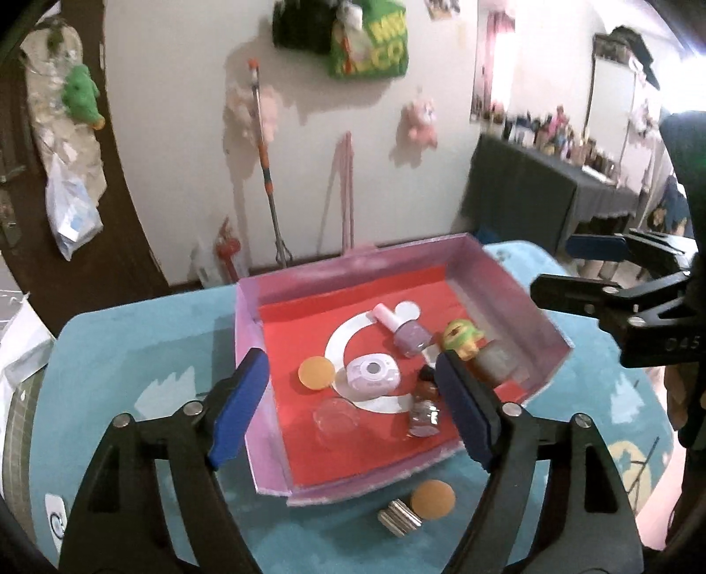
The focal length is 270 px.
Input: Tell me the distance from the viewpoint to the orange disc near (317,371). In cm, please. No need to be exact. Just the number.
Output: 27
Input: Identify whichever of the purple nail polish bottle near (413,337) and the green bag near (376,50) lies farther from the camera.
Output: green bag
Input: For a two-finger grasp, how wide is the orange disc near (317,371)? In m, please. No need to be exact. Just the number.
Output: 0.04
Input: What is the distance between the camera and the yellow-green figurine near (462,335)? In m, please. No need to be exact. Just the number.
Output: 0.27
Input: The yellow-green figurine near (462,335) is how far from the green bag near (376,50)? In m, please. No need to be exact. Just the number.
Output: 1.02
